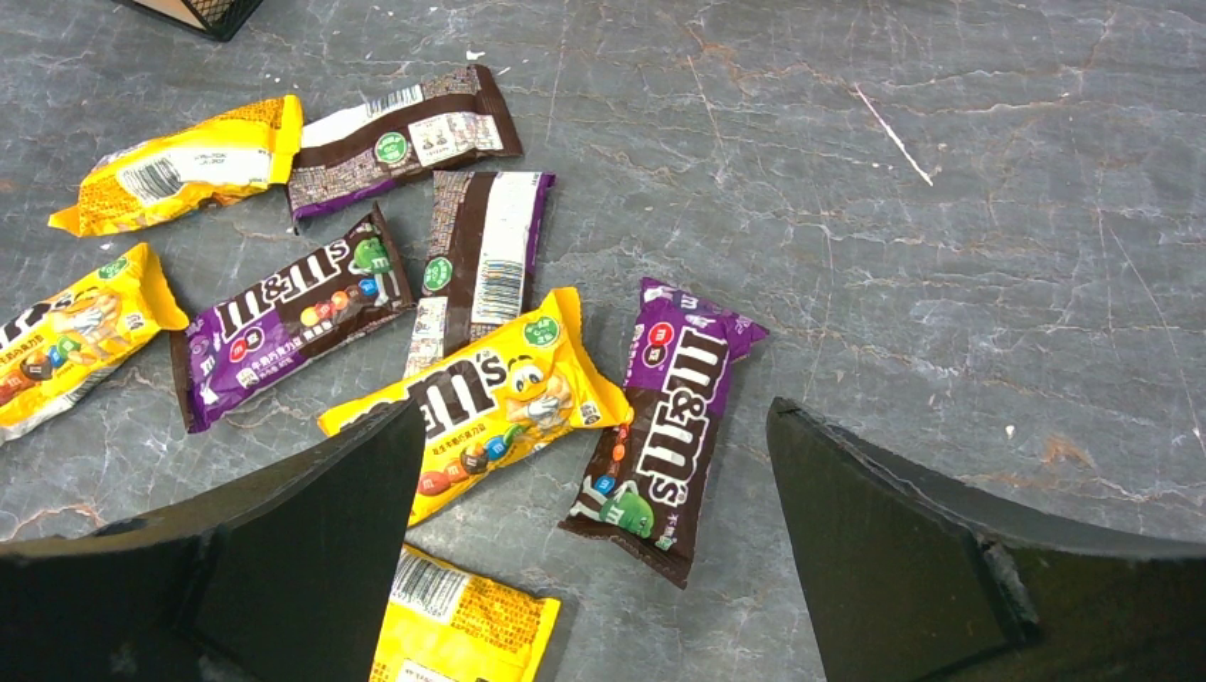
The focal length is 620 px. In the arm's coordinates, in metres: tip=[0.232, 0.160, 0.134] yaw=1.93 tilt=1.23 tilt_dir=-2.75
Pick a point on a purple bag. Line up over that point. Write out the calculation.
Purple bag: at (669, 428)
Spot straight below the gripper: (619, 469)
Gap right in the picture: about 0.020 m
Gap up in the picture: about 0.016 m
Picture right, in the arm's axes = (cos(yaw), sin(yaw)) = (cos(1.93), sin(1.93)) = (-0.352, 0.936)
Picture up, in the arm's axes = (-sin(yaw), cos(yaw)) = (-0.936, -0.352)
Move = gap right * picture right + gap up * picture up = 0.020 * (-0.352, 0.936) + 0.016 * (-0.936, -0.352) = (-0.022, 0.013) m
New position = tip + move = (0.232, 0.160) + (-0.022, 0.013) = (0.210, 0.173) m
Distance to move = sqrt((-0.022)^2 + 0.013^2) = 0.026 m
Already lined up (within 0.02 m)? 0.026 >= 0.02, so no
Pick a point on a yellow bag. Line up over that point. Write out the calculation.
Yellow bag: at (485, 399)
Spot straight below the gripper: (619, 469)
Gap right in the picture: about -0.055 m
Gap up in the picture: about 0.029 m
Picture right, in the arm's axes = (cos(yaw), sin(yaw)) = (cos(1.93), sin(1.93)) = (-0.352, 0.936)
Picture up, in the arm's axes = (-sin(yaw), cos(yaw)) = (-0.936, -0.352)
Move = gap right * picture right + gap up * picture up = -0.055 * (-0.352, 0.936) + 0.029 * (-0.936, -0.352) = (-0.008, -0.062) m
New position = tip + move = (0.232, 0.160) + (-0.008, -0.062) = (0.224, 0.098) m
Distance to move = sqrt((-0.008)^2 + (-0.062)^2) = 0.063 m
Already lined up (within 0.02 m)? 0.063 >= 0.02, so no
